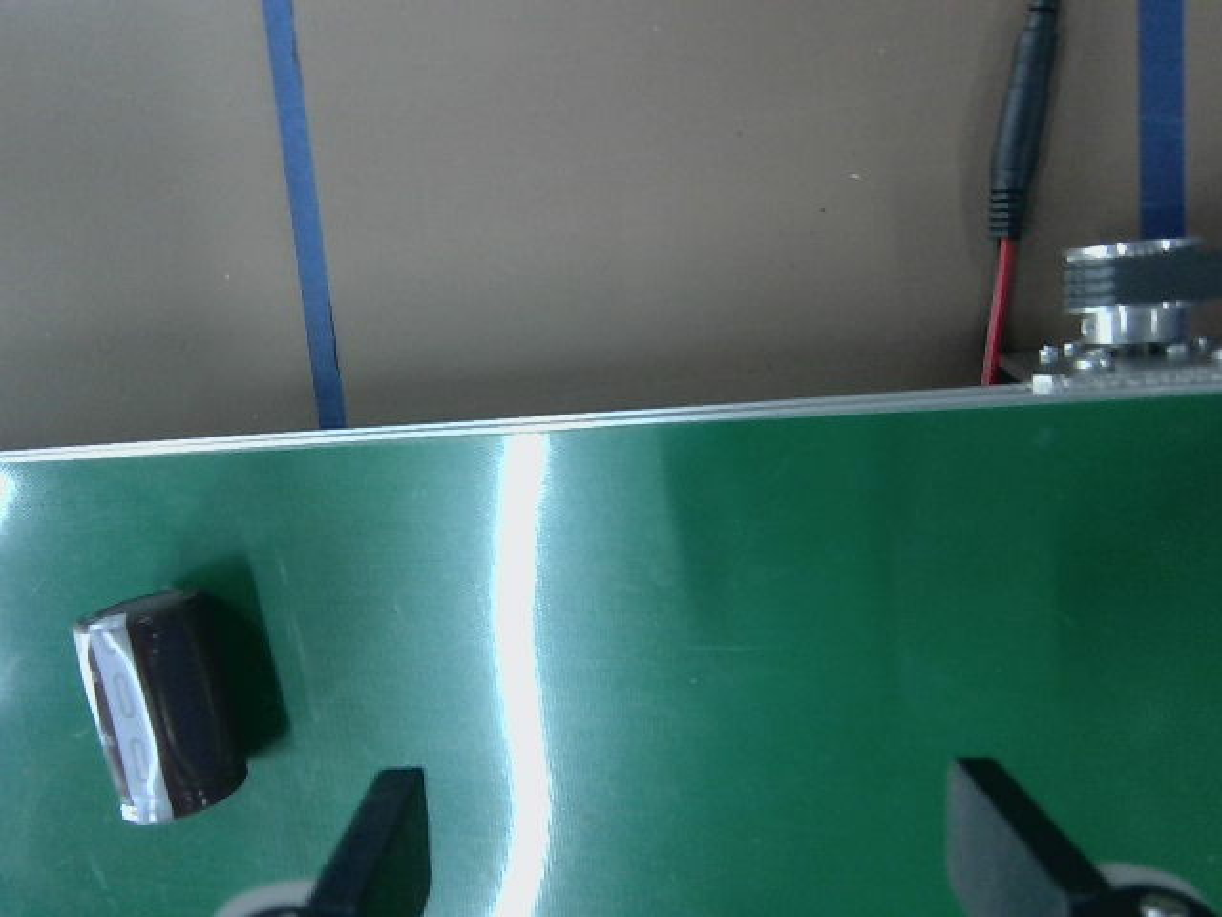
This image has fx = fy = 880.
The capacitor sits 220 millimeters from the camera.
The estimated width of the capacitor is 32 millimeters.
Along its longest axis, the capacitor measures 57 millimeters.
